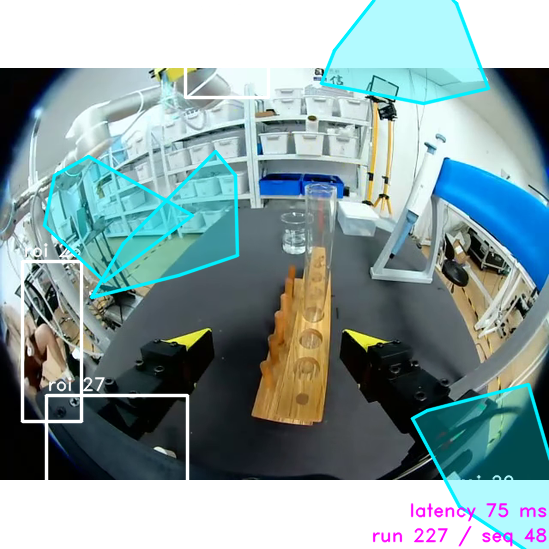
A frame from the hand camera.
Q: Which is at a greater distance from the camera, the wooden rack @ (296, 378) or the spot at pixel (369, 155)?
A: The spot at pixel (369, 155)
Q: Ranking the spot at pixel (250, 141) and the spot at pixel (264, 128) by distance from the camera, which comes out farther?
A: The spot at pixel (264, 128)
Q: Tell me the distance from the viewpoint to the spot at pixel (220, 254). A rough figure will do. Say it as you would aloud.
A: Forty-four centimetres
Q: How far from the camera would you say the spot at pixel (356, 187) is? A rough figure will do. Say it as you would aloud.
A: Two hundred centimetres
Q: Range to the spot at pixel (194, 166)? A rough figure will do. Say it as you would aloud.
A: One hundred sixty-seven centimetres
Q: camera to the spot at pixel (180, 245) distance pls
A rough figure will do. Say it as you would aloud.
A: Two hundred thirteen centimetres
